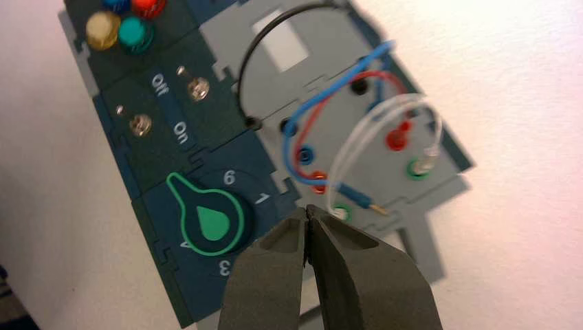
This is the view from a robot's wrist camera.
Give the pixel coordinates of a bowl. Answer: Not in frame.
Does the surface at (542, 210) lie beyond 20 inches of the camera? Yes or no? Answer: No.
how far away is the green knob @ (209, 221) from the camera in this shot
In inches, please. Answer: Around 7.0 inches.
How far back from the lens is the loose blue plug (inches)? Answer: Around 6.8 inches.
